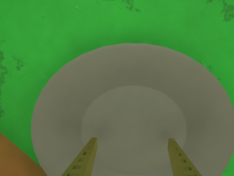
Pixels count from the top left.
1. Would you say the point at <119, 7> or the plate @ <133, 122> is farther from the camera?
the plate @ <133, 122>
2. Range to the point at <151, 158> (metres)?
roughly 0.173 m
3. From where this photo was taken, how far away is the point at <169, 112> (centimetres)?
roughly 15.4 cm
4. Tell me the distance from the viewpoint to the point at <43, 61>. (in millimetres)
roughly 151 mm
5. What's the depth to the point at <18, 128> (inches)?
roughly 7.0 in
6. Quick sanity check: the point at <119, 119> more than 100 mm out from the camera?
yep
